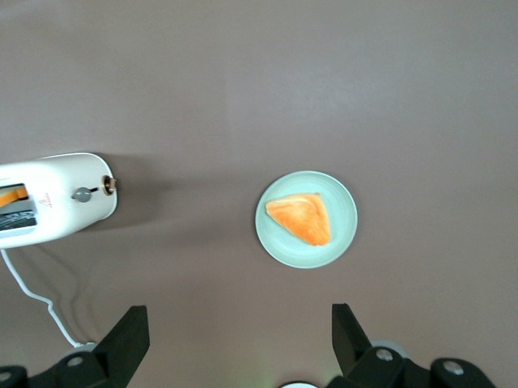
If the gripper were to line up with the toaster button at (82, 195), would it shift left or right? left
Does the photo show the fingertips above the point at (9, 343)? yes
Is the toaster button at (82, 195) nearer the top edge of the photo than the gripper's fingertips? yes
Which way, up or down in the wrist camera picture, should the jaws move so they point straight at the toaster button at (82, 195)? up
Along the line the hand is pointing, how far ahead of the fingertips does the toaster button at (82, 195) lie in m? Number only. 0.327
